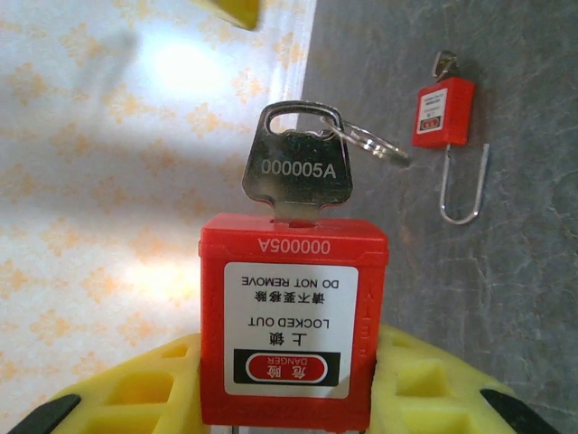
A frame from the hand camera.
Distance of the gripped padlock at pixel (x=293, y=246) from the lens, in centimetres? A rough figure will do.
~7 centimetres

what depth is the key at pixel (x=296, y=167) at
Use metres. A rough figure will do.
~0.08 metres

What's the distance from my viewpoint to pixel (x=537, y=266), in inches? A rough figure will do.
~8 inches

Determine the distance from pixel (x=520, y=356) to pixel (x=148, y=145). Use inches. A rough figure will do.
~21 inches

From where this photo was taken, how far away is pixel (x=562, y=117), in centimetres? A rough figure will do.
~20 centimetres

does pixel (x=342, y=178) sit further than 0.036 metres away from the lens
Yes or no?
yes

